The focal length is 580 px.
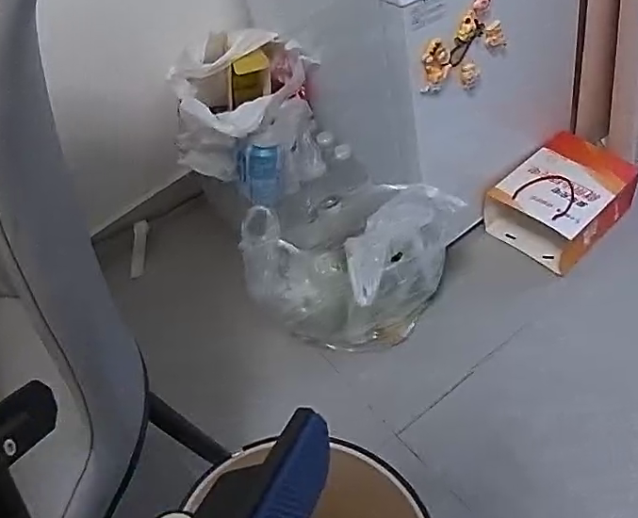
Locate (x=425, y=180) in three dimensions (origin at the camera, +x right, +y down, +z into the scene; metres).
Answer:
(0.181, -0.135, 0.978)

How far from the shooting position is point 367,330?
100.1 centimetres

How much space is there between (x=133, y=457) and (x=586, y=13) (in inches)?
41.44

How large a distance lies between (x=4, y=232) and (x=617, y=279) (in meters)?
1.019

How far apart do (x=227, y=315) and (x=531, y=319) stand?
59.7cm

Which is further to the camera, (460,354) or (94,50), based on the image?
(94,50)

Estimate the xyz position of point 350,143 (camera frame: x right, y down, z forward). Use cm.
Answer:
(5.6, -22.2, 110.8)

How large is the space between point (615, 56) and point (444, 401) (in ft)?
2.386

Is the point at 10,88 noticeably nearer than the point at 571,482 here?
Yes

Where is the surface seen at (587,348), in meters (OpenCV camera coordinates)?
(0.464, 0.161, 0.928)

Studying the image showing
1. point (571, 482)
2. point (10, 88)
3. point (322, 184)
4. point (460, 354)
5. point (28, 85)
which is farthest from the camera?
point (322, 184)

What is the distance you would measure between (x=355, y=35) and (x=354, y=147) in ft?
0.873

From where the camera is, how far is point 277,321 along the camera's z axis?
1.120m

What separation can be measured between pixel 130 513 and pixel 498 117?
97.4 centimetres

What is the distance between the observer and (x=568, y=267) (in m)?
1.043

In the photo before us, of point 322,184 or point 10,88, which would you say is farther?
point 322,184

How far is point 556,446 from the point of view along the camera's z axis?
831mm

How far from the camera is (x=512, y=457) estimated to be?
842 mm

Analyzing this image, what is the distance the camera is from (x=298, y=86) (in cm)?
107.7

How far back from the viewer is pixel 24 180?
0.394m

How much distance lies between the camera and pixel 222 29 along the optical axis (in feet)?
3.931

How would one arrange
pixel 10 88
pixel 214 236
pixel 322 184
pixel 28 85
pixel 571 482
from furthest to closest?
1. pixel 214 236
2. pixel 322 184
3. pixel 571 482
4. pixel 28 85
5. pixel 10 88

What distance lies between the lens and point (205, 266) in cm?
127.3
